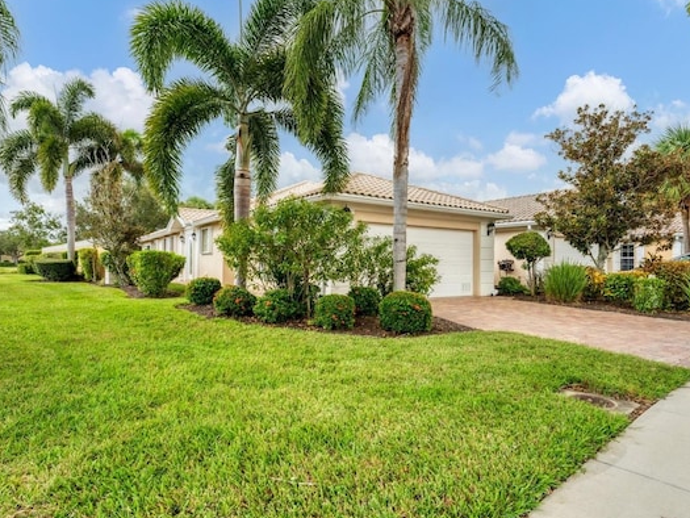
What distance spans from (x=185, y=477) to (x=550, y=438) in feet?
9.52

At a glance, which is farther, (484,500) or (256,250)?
(256,250)

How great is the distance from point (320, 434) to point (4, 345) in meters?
6.14

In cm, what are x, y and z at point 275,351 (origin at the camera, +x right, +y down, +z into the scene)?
(-111, 146, 611)

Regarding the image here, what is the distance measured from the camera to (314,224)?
833cm

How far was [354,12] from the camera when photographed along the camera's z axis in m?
7.89

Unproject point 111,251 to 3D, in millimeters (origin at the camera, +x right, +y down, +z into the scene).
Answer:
(-10751, -335, 17330)

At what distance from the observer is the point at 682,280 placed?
11.4 m

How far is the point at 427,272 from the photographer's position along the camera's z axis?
9749mm

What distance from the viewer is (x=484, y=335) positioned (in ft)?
24.8

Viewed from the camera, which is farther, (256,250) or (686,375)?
(256,250)

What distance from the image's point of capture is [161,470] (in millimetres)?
2766

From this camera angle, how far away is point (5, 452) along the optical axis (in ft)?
9.60

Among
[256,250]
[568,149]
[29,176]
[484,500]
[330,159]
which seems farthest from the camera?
[29,176]

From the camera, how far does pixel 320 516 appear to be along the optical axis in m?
2.35

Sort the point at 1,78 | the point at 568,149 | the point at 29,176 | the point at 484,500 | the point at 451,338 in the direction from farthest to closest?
the point at 29,176
the point at 568,149
the point at 451,338
the point at 1,78
the point at 484,500

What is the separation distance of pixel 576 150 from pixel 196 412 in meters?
14.4

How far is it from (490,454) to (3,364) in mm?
6229

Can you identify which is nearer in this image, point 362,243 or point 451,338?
point 451,338

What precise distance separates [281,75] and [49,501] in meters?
9.90

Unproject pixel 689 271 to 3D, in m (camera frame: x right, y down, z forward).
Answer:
(9.45, 0.34, 11.35)

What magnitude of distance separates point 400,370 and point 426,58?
7.50 m

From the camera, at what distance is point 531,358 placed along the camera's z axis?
19.5 feet
